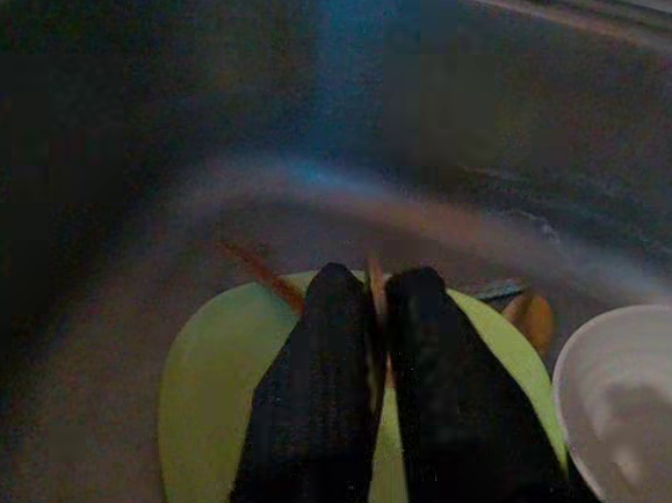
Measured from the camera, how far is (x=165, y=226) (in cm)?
29.3

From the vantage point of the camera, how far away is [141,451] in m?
0.229

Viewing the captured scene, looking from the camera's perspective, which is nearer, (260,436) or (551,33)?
(260,436)

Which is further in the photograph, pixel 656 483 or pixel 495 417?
pixel 656 483

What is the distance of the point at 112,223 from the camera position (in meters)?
0.260

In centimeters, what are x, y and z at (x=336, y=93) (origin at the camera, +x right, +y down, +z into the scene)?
(0.0, -10.6, 31.2)

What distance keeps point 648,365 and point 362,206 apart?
8.15 inches

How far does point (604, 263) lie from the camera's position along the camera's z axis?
1.101 feet

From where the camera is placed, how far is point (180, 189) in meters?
0.303

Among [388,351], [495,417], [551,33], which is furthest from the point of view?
[551,33]

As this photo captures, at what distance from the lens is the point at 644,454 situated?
249 mm

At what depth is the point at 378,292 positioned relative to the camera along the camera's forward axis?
0.302 feet

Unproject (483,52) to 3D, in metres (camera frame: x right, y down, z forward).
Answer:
(0.090, -0.122, 0.281)

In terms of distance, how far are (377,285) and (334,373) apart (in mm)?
31

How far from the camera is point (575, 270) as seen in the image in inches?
13.33

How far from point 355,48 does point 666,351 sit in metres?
0.266

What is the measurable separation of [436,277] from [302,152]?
262 mm

